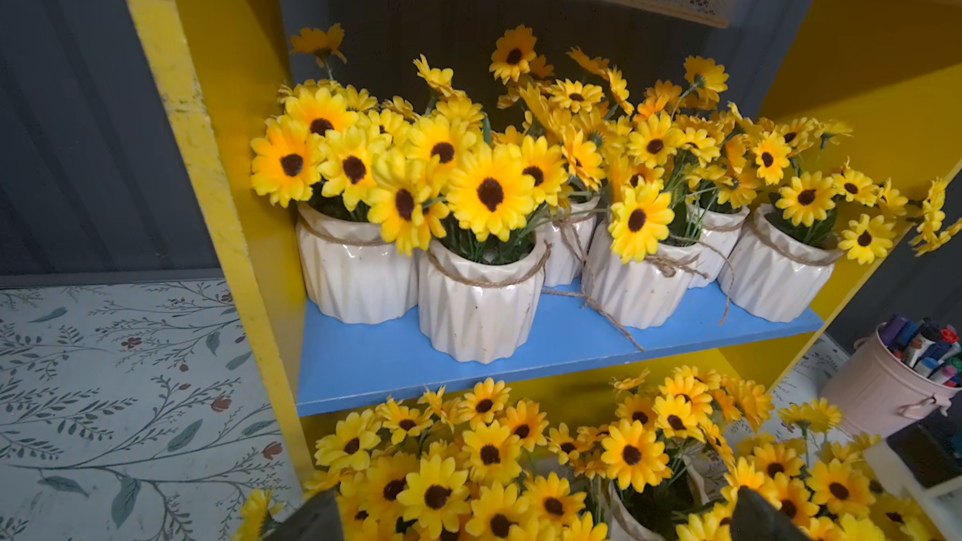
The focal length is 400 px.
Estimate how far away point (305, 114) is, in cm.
20.4
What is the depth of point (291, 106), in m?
0.20
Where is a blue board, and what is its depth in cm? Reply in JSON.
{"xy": [362, 363], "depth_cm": 27.3}
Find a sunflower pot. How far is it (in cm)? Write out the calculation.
Pixel: (773, 277)
Endpoints: (749, 312), (794, 239)
Size in pixels = √((794 - 749)² + (312 - 239)²) = 86 px
Physical size ≈ 7.7 cm
Distance = focal length · physical size / size in pixels = 400 · 7.7 / 86 = 35.8 cm
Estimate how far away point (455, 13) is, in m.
0.44
